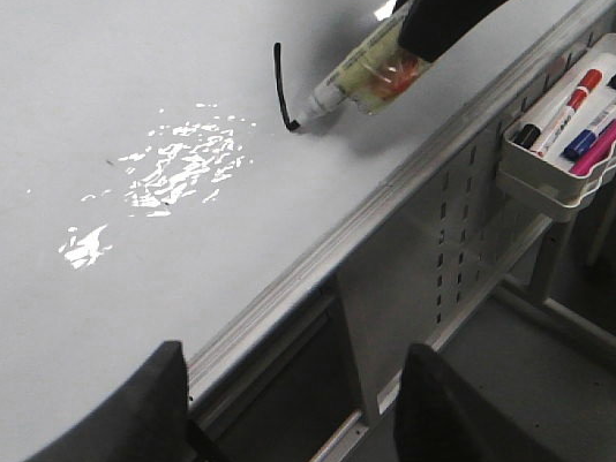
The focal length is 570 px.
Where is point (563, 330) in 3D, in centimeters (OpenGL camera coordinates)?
(50.2, -19.5, -114.6)

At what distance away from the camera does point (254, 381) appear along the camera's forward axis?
1.425 feet

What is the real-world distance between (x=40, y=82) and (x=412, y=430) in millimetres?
233

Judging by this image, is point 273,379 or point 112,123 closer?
point 112,123

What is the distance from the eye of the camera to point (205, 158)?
294 millimetres

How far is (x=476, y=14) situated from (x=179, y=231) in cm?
17.3

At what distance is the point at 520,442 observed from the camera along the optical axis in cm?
8.0

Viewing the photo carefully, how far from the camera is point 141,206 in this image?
27.8cm

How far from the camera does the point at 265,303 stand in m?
0.306

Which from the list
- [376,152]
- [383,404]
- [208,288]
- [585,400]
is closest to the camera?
[208,288]

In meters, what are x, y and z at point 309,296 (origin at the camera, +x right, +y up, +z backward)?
(0.001, -0.037, -0.322)

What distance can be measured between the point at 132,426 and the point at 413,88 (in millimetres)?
312

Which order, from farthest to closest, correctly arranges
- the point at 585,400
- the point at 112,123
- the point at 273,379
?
the point at 585,400
the point at 273,379
the point at 112,123

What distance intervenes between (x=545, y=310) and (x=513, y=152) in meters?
0.697

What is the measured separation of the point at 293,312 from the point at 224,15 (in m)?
0.164

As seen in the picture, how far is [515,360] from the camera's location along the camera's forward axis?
1136 millimetres

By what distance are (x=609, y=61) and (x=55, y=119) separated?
0.568 metres

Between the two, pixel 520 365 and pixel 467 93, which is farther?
pixel 520 365

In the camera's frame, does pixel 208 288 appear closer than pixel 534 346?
Yes

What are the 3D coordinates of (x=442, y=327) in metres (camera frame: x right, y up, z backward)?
(0.171, -0.124, -0.735)

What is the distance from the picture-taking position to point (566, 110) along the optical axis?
1.845 ft

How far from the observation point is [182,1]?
28.7 centimetres

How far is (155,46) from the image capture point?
11.07 inches
